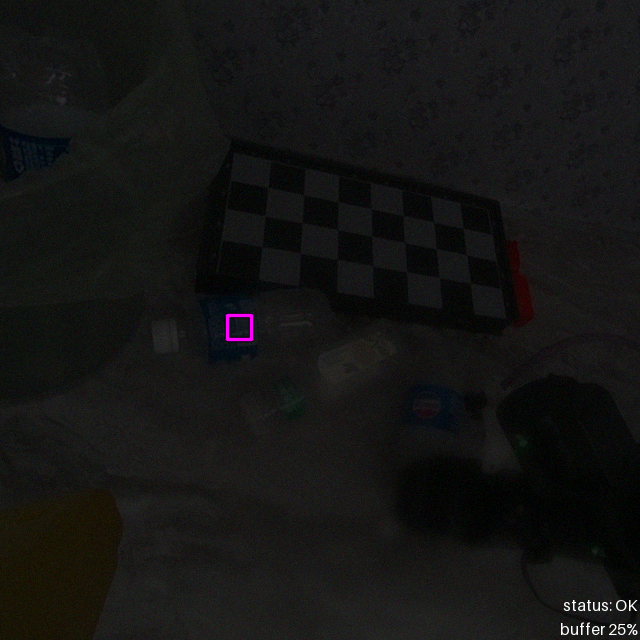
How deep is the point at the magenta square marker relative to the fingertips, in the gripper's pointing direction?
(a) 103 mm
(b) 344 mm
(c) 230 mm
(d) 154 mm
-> b
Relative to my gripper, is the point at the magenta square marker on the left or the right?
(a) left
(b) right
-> a
